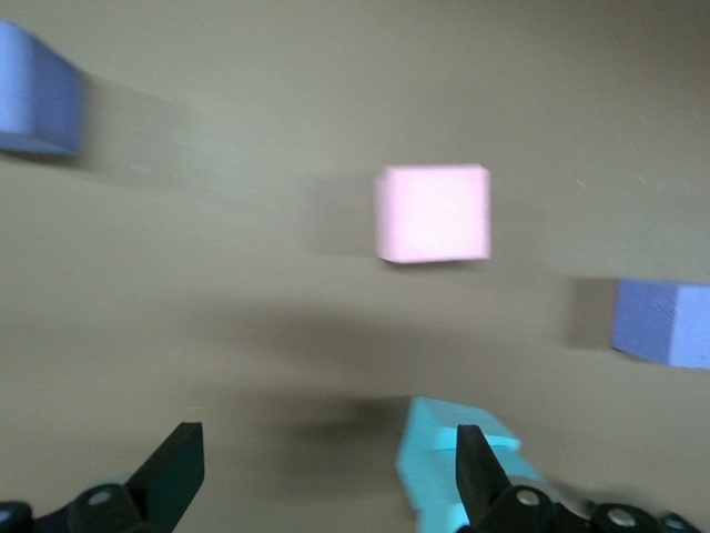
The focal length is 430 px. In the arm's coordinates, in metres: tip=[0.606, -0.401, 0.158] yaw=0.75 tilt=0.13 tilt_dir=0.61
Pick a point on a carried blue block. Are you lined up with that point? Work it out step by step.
Carried blue block: at (661, 319)
Going straight down, the gripper lands at: (318, 330)
Gap right in the picture ~ 0.248 m
Gap up in the picture ~ 0.008 m
Picture right, in the arm's axes = (cos(yaw), sin(yaw)) = (cos(0.75), sin(0.75)) = (0.732, 0.682)
Picture up, in the arm's axes = (-sin(yaw), cos(yaw)) = (-0.682, 0.732)
Move = gap right * picture right + gap up * picture up = 0.248 * (0.732, 0.682) + 0.008 * (-0.682, 0.732) = (0.176, 0.175) m
Target = tip + move = (0.606, -0.401) + (0.176, 0.175) = (0.782, -0.226) m
Length of the move = sqrt(0.176**2 + 0.175**2) = 0.248 m
Lined up (within 0.02 m)? 0.248 >= 0.02, so no
